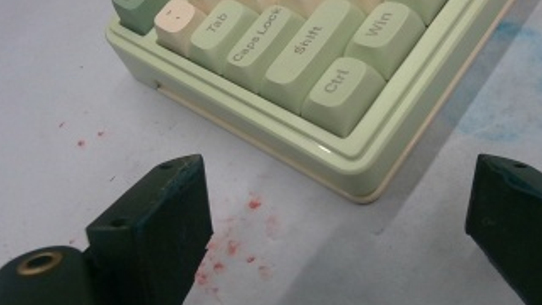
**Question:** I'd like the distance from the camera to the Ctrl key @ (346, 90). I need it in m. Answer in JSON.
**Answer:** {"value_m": 0.108}

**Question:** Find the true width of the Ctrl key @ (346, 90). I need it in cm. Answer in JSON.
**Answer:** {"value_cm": 2.2}

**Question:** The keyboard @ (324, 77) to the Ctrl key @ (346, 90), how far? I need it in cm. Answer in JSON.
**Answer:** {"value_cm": 1.0}

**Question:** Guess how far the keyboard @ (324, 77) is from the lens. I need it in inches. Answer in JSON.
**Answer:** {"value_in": 4.4}

